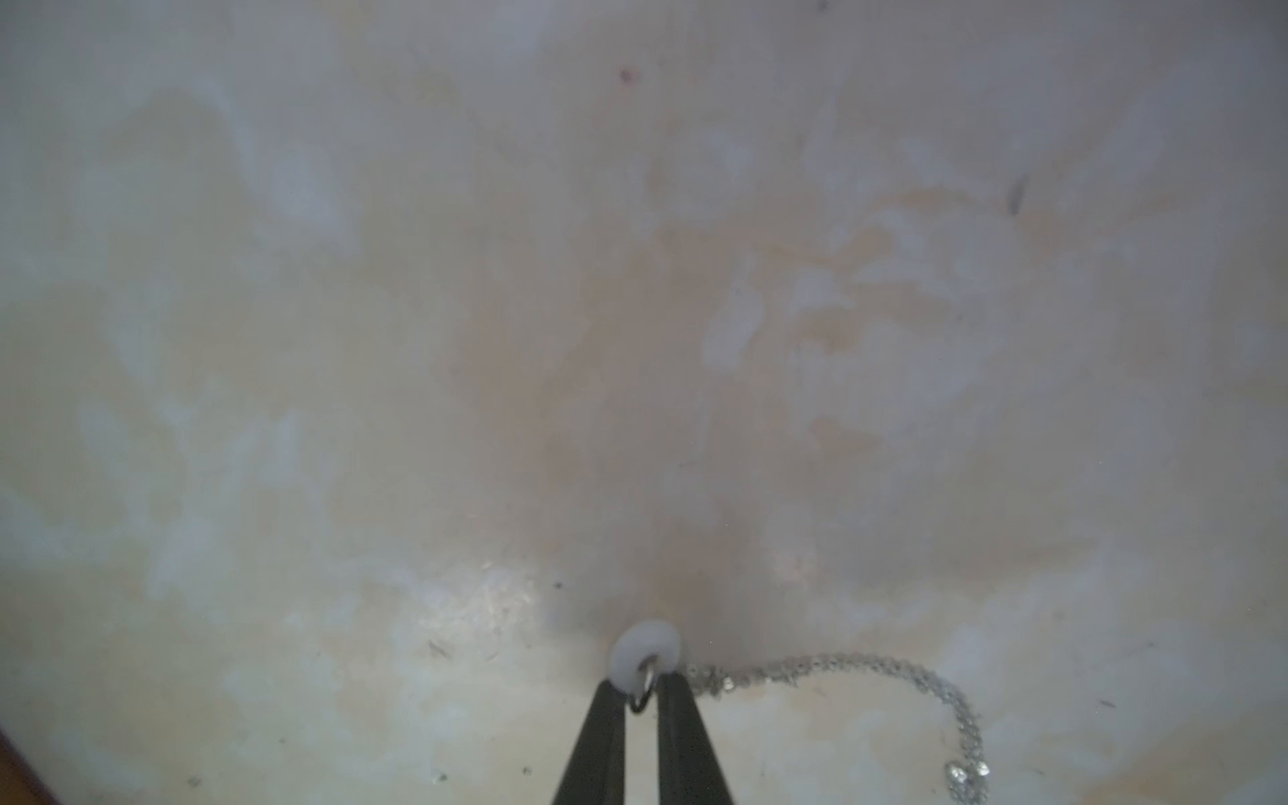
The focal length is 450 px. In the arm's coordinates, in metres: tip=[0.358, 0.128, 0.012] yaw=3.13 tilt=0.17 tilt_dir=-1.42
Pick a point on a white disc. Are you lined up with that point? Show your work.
White disc: at (645, 645)
Spot straight below the gripper: (640, 676)
Offset right in the picture ≈ 0.002 m
Offset up in the picture ≈ 0.007 m
Picture right, in the arm's axes = (cos(yaw), sin(yaw)) = (cos(3.13), sin(3.13)) = (-1.000, 0.012)
Picture up, in the arm's axes = (-sin(yaw), cos(yaw)) = (-0.012, -1.000)
Move = offset right × picture right + offset up × picture up = 0.002 × (-1.000, 0.012) + 0.007 × (-0.012, -1.000) = (-0.002, -0.007) m
Goal = tip + move = (0.358, 0.128) + (-0.002, -0.007) = (0.356, 0.121) m
Distance to move = √((-0.002)² + (-0.007)²) = 0.007 m
Lined up (within 0.02 m)? 0.007 < 0.02, so yes
